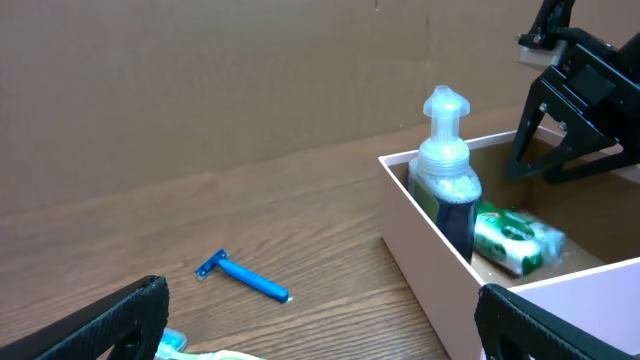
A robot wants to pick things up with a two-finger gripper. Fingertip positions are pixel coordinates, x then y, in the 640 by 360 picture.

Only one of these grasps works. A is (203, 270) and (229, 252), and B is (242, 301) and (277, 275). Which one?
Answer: B

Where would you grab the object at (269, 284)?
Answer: [[231, 291], [257, 270]]

